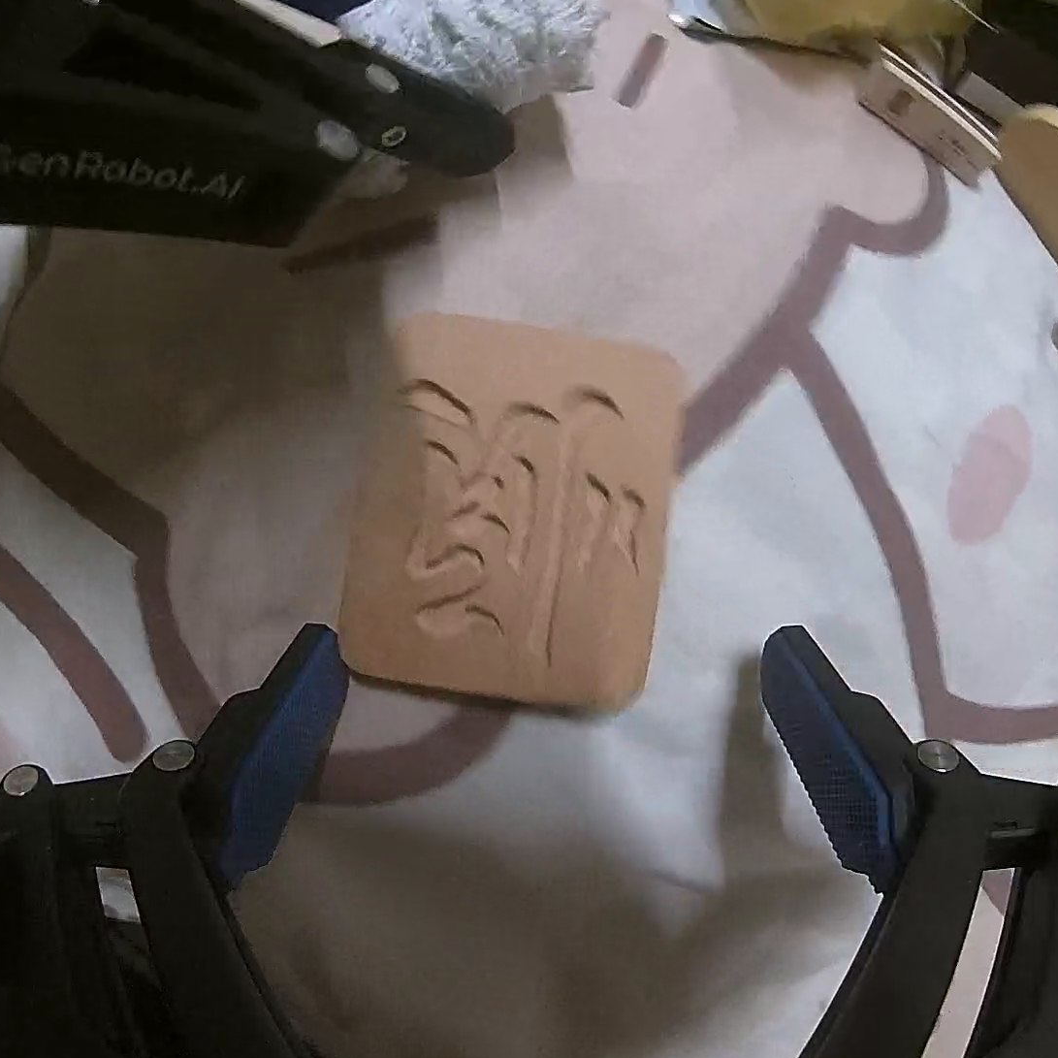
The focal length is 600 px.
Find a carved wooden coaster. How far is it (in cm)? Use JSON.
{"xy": [505, 557], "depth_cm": 11.3}
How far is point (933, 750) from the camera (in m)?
0.070
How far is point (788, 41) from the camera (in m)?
0.151
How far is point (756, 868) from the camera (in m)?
0.107
